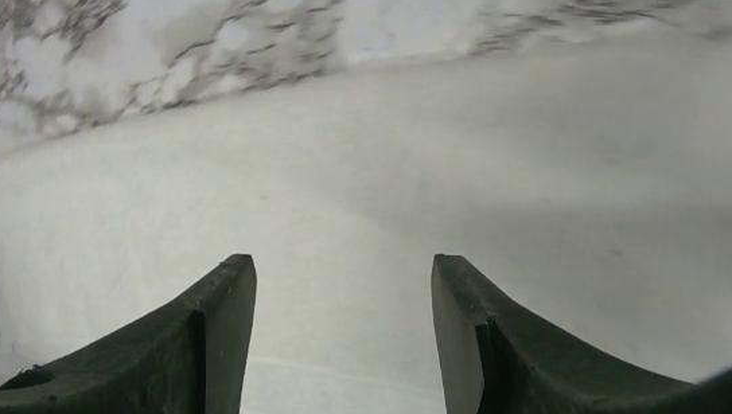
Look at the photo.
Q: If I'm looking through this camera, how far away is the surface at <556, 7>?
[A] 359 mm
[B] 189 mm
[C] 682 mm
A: [B] 189 mm
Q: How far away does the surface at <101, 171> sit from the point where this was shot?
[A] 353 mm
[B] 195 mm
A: [A] 353 mm
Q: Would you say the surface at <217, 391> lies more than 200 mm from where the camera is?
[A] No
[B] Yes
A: [A] No
